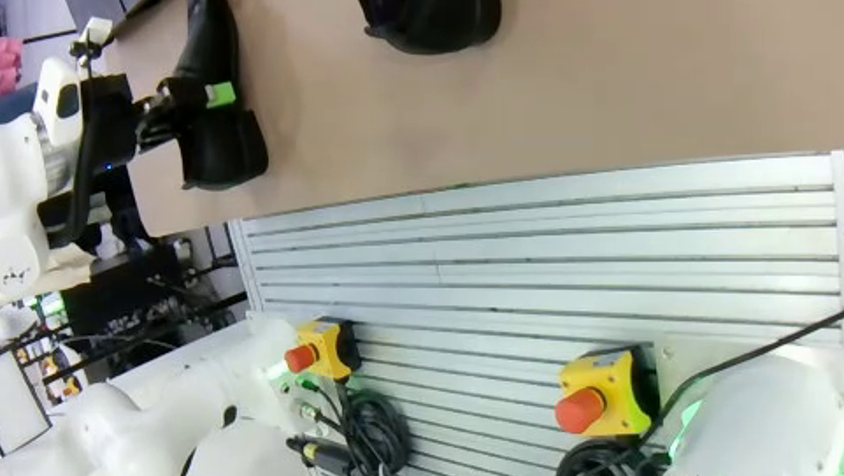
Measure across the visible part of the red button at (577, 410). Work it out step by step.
Actual size ≈ 4.9 cm
Edge pixels: (561, 427), (597, 391)
Size in the image = √((597 - 561)² + (427 - 391)²) = 51 px
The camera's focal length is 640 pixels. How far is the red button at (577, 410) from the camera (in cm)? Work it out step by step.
Depth = focal length × actual size / size in the image = 640 × 4.9 / 51 = 61.5 cm
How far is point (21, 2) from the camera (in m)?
3.268
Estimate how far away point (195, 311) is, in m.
2.920
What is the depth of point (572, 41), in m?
0.417
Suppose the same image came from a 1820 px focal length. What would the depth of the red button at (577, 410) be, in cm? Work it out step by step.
Depth = focal length × actual size / size in the image = 1820 × 4.9 / 51 = 174.9 cm
